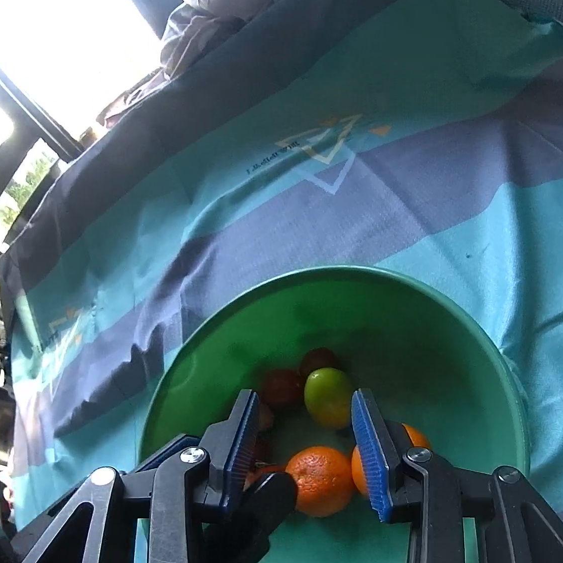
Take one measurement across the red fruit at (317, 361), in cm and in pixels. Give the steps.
Real size ≈ 2.6 cm
Edge pixels: (299, 367), (336, 356)
Size in pixels = √((336 - 299)² + (367 - 356)²) = 39 px
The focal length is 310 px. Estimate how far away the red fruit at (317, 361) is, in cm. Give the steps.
Distance = focal length × real size / size in pixels = 310 × 2.6 / 39 = 20.7 cm
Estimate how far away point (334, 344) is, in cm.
21.3
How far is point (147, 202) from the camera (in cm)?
46.5
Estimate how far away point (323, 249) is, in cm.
28.1
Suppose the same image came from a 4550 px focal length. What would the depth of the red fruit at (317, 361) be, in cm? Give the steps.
Distance = focal length × real size / size in pixels = 4550 × 2.6 / 39 = 303.3 cm
